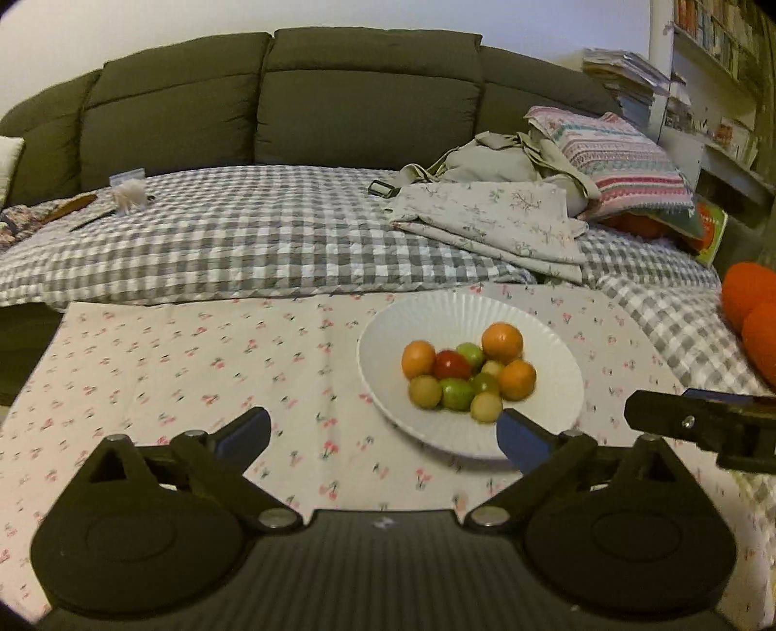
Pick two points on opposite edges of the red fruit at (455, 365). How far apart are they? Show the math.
Actual size: about 3.4 cm
Endpoints: (434, 365), (470, 365)
Size in pixels = 470 - 434 = 36 px
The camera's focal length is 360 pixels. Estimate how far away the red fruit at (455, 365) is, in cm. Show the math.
Distance from the camera = focal length * actual size / size in pixels = 360 * 3.4 / 36 = 34.0 cm
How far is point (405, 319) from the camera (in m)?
0.372
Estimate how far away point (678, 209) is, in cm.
53.7
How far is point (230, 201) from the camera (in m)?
0.555
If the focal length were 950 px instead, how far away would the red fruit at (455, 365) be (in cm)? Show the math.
Distance from the camera = focal length * actual size / size in pixels = 950 * 3.4 / 36 = 89.7 cm
